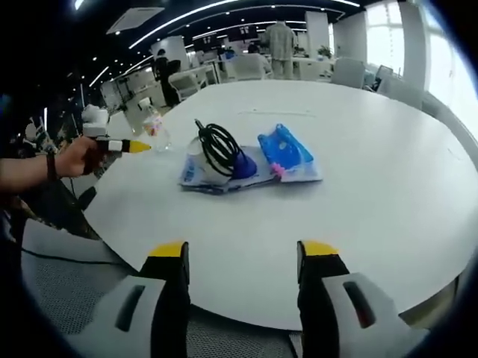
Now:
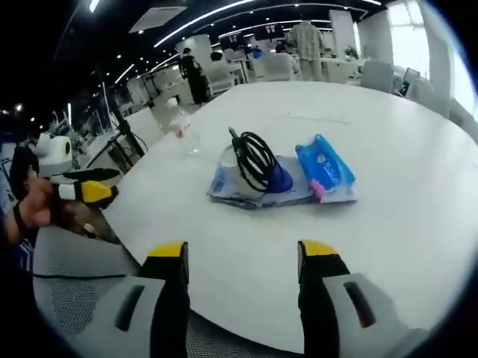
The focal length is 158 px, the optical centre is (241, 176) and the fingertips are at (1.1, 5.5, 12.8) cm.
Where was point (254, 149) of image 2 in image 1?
[220, 139]
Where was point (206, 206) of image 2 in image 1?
[178, 196]
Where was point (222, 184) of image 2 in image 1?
[192, 174]
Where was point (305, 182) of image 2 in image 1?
[267, 166]
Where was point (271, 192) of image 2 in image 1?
[237, 178]
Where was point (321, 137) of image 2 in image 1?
[282, 126]
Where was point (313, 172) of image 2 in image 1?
[274, 157]
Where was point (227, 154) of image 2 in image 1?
[194, 145]
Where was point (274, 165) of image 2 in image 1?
[238, 152]
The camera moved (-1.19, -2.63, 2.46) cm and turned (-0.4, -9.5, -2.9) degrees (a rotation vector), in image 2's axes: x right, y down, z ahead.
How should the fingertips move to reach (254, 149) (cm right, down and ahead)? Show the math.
Match in image 1: (220, 139)
Lens distortion: too large to triangulate
Estimated depth ≈ 27.1 cm
Right of the camera ≈ 2.3 cm
Down from the camera ≈ -4.8 cm
From the fingertips = (right, down, depth) - fingertips = (2.3, -4.8, 27.1) - (1.1, 5.5, 12.8) = (1.2, -10.3, 14.3) cm
Would the fingertips close on that exact spot? no
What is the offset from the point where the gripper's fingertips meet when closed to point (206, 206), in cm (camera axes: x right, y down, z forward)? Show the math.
Match in image 1: (178, 196)
Lens distortion: too large to triangulate
Estimated depth ≈ 30.1 cm
Right of the camera ≈ -6.9 cm
Down from the camera ≈ 6.0 cm
From the fingertips = (right, down, depth) - fingertips = (-6.9, 6.0, 30.1) - (1.1, 5.5, 12.8) = (-8.0, 0.5, 17.3) cm
Would the fingertips close on that exact spot? no
